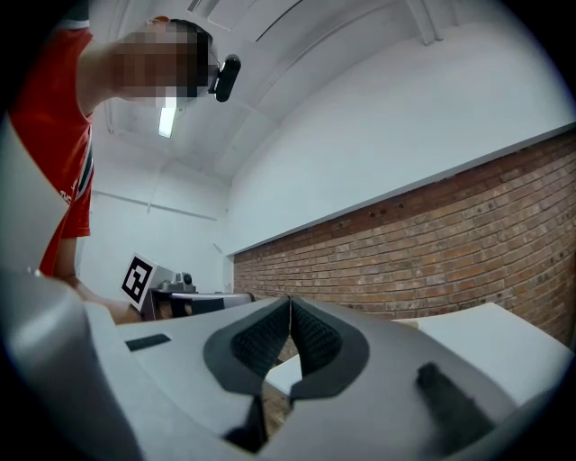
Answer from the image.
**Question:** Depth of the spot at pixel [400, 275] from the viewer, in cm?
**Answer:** Maybe 65.4 centimeters.

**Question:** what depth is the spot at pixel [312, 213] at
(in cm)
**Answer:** I'd estimate 106.2 centimeters.

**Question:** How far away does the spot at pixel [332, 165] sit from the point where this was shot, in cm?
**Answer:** Roughly 99.3 centimeters.

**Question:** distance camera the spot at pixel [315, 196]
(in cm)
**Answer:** Depth: 106.8 centimeters.

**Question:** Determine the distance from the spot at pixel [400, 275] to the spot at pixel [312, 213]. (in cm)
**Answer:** About 74.4 centimeters apart.

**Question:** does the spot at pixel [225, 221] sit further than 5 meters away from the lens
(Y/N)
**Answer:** N

